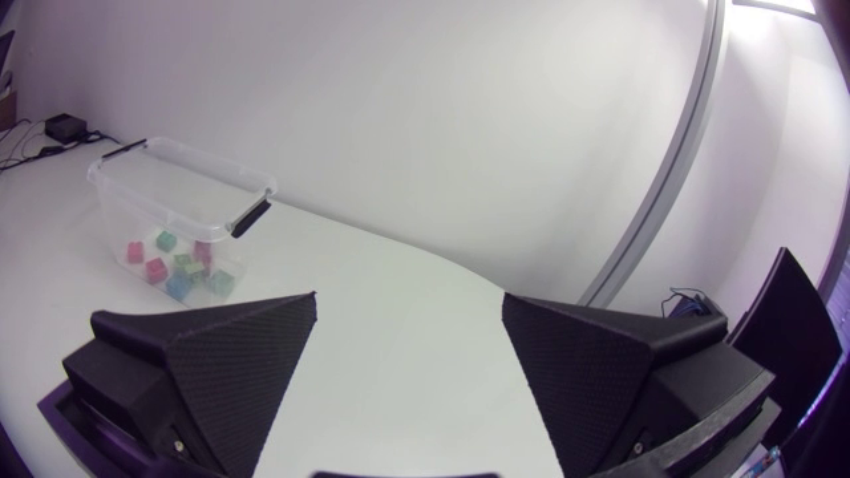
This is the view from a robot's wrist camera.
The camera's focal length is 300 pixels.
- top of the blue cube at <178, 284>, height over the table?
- 60 mm
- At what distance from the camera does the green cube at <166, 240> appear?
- 286 mm
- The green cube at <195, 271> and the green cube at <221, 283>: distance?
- 108 mm
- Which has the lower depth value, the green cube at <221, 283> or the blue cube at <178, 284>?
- the blue cube
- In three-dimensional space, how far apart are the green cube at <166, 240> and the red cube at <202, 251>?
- 63 mm
